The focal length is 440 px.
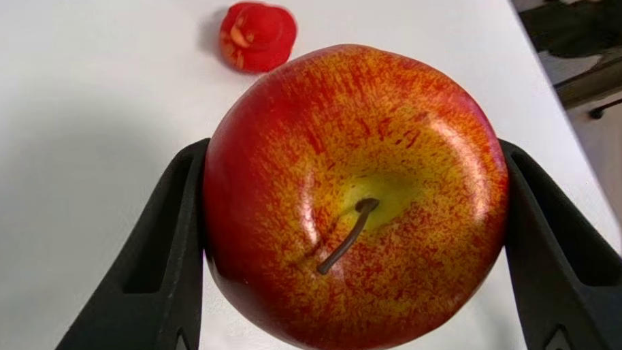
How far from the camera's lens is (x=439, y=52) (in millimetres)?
385

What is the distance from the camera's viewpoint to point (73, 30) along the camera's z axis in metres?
0.234

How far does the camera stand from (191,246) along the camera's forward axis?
3.47 inches

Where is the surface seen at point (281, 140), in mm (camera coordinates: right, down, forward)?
(-6, -7, 87)

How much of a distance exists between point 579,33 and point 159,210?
1567 millimetres

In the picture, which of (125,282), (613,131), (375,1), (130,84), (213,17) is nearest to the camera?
(125,282)

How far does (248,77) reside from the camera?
280mm

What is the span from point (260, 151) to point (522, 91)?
1.387ft

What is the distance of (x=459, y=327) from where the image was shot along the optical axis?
31.8 centimetres

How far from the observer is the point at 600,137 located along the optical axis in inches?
79.46

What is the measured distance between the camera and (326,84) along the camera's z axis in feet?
0.295

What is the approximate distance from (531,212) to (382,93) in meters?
0.039

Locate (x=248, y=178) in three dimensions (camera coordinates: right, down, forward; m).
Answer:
(-0.012, 0.001, 0.088)

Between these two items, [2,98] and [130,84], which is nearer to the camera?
[2,98]

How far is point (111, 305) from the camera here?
7.2cm

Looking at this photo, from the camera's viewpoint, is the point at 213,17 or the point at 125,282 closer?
the point at 125,282

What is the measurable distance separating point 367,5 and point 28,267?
293 mm

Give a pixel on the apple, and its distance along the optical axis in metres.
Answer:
(354, 198), 0.091 metres
